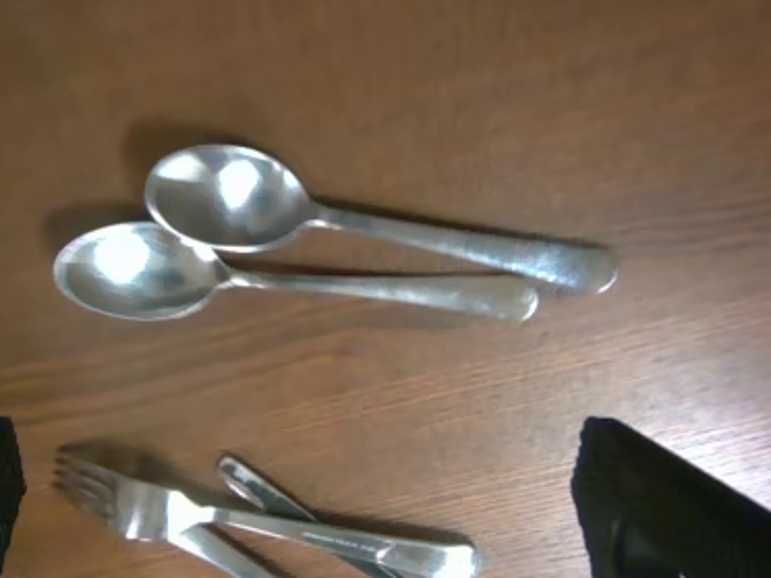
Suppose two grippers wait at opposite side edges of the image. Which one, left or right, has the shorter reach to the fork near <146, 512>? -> Left
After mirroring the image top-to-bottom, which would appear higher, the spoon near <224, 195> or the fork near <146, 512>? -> The fork
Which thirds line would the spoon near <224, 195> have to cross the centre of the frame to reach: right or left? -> Right
